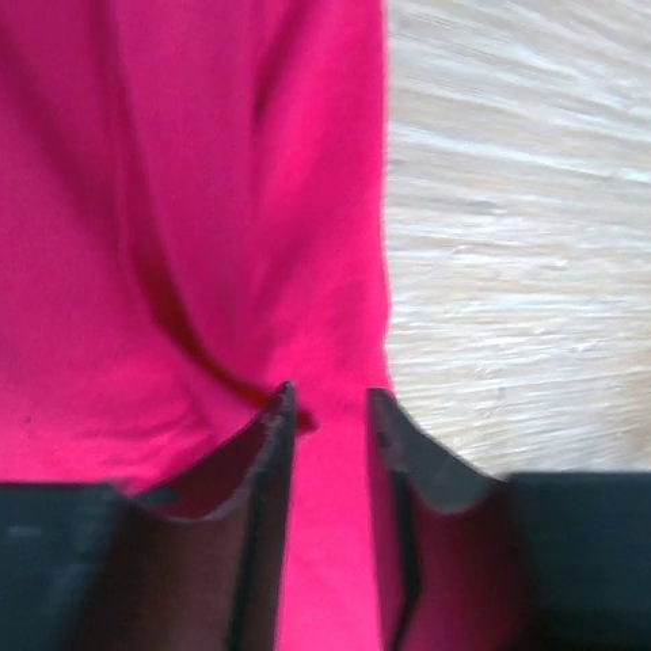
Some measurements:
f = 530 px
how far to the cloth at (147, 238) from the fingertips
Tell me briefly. Looks like 7.1 centimetres.
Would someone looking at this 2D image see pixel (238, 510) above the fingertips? No.
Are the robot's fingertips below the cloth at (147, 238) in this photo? Yes.
